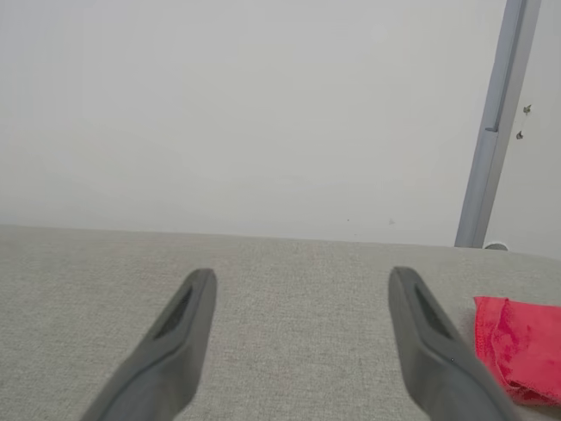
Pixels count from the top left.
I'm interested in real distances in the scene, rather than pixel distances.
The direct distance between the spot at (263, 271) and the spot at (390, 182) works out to 293 millimetres.
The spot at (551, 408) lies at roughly 266 millimetres from the camera.
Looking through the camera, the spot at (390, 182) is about 616 millimetres away.
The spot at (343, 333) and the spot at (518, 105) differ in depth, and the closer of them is the spot at (343, 333).
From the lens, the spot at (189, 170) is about 624 millimetres away.
